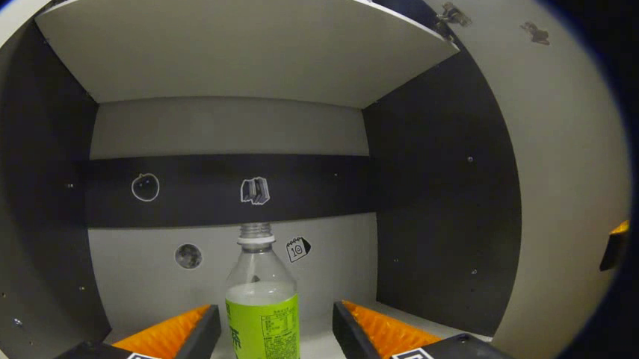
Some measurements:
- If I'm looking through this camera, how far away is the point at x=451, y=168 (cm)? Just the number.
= 29.9
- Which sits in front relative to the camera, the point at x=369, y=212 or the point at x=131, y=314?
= point at x=131, y=314
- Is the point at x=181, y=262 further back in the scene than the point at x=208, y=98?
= No.
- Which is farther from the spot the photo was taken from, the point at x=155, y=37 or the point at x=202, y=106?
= point at x=202, y=106
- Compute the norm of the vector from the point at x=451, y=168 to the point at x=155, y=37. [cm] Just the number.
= 40.9
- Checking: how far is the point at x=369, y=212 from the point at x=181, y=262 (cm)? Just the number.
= 33.6
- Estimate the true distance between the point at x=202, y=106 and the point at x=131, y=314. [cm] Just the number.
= 40.0
